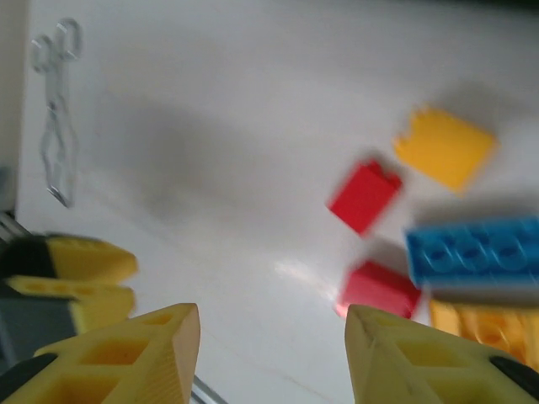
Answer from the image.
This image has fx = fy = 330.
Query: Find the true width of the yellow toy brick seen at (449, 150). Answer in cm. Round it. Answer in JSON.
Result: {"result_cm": 4}
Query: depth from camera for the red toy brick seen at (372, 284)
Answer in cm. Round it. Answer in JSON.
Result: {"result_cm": 20}
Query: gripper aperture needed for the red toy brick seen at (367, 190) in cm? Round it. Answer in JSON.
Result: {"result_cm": 4}
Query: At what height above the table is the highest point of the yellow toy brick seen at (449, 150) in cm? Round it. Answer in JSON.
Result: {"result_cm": 3}
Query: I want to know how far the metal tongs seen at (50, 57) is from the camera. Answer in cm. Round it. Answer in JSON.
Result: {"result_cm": 43}
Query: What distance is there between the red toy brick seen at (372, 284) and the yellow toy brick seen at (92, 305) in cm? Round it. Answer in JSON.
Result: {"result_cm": 16}
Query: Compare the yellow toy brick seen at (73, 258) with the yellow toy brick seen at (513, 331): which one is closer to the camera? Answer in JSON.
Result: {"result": "yellow toy brick seen at (513, 331)"}
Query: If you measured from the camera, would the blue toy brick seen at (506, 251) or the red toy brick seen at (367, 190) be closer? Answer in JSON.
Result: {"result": "blue toy brick"}
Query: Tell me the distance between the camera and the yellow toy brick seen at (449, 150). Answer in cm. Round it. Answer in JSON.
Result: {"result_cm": 17}
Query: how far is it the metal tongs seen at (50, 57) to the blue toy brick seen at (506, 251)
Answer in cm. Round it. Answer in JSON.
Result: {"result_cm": 53}
